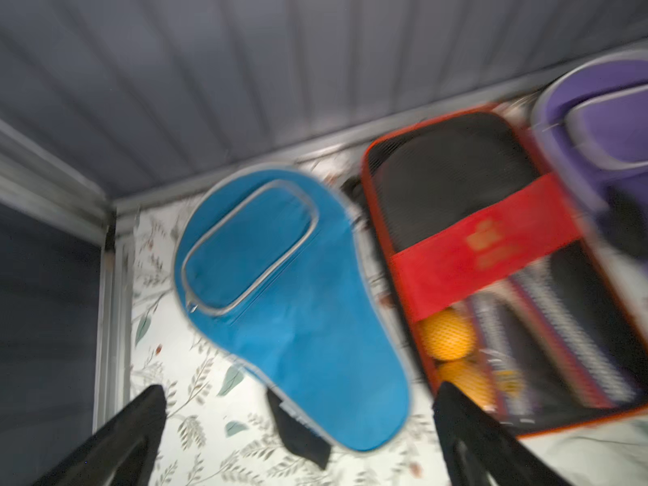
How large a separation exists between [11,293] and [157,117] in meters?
0.229

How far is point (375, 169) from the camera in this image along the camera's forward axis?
0.298 metres

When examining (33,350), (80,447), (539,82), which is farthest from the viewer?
(539,82)

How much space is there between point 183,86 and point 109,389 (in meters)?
0.323

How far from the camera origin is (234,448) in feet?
0.812

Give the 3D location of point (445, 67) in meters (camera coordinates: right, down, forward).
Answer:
(0.139, -0.191, 0.331)

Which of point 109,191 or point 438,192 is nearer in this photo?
point 438,192

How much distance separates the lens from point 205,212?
288mm

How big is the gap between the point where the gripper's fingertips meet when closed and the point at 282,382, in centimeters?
16.3

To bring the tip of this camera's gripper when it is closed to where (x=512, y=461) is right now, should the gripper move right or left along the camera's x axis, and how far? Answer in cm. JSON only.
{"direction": "right", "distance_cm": 5.2}

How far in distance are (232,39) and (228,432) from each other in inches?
13.60

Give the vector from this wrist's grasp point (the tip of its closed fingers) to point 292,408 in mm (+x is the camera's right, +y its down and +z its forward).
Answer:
(-19, 85, 141)

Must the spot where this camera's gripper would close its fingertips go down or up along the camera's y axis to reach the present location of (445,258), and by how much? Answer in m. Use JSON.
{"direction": "up", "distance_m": 0.037}

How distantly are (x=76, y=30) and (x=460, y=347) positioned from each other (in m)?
0.399

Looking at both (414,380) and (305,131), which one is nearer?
(414,380)

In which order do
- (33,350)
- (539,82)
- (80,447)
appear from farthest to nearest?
1. (539,82)
2. (33,350)
3. (80,447)

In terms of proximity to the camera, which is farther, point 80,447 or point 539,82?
point 539,82

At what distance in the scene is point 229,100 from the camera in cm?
29.6

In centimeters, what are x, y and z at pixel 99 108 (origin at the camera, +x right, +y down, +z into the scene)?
(-23.5, -13.2, 26.2)

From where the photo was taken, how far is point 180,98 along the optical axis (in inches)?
10.92

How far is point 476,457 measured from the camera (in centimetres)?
7.8

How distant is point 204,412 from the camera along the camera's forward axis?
0.848 feet

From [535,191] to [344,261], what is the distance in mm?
188

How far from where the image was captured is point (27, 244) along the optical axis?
0.277m

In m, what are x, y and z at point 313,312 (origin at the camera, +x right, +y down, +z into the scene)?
(-0.011, 0.060, 0.251)

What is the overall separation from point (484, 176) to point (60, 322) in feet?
1.609

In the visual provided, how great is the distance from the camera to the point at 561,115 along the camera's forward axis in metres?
0.310
